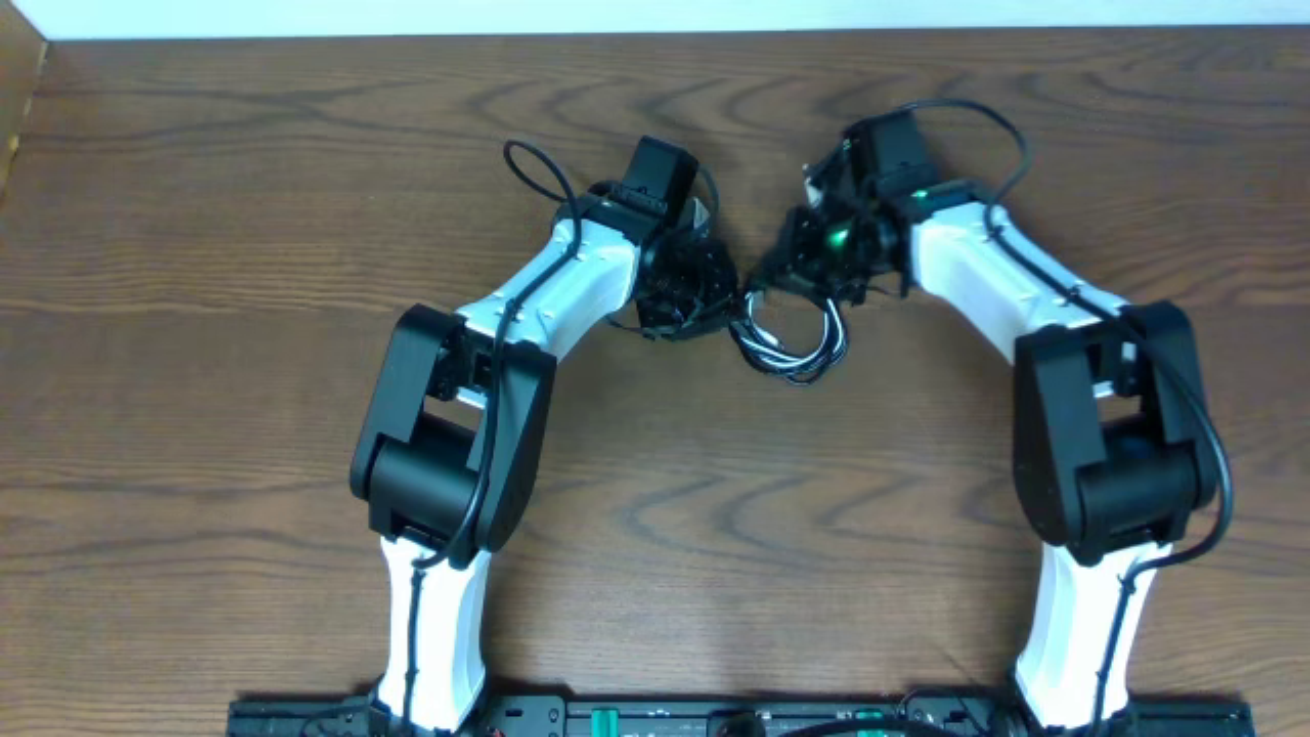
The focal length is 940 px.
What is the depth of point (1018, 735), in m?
0.689
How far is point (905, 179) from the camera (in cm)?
74.9
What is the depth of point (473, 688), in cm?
68.8
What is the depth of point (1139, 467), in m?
0.514
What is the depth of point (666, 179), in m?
0.755
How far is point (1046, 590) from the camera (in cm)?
61.8
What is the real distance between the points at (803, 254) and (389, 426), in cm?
43.7
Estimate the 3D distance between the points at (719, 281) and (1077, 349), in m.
0.380
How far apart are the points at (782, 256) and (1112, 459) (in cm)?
37.4
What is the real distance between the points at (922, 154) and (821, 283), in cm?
14.9
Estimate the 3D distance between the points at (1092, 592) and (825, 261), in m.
0.368
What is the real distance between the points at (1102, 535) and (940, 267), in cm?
22.2
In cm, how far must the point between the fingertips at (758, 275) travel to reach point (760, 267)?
1.2
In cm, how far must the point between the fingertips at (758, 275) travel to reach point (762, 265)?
1.6
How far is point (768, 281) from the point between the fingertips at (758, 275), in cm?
3.6
